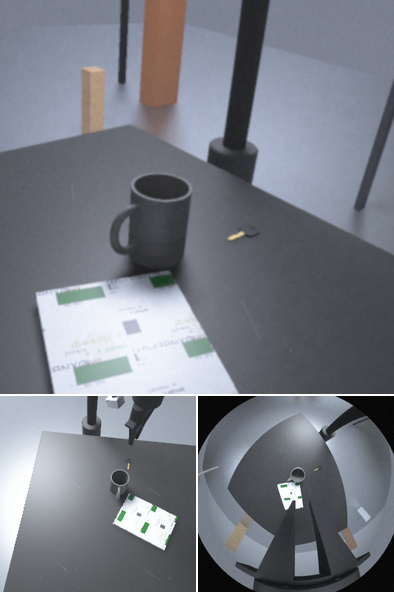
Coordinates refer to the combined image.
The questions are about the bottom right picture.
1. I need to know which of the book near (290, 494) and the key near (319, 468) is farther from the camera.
book
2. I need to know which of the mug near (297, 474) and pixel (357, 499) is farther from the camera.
pixel (357, 499)
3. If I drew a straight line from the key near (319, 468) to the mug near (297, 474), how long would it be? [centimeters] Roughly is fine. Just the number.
14
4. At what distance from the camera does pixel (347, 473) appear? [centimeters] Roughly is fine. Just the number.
94
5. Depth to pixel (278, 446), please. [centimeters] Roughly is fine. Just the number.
31
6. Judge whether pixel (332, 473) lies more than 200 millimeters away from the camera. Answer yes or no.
yes
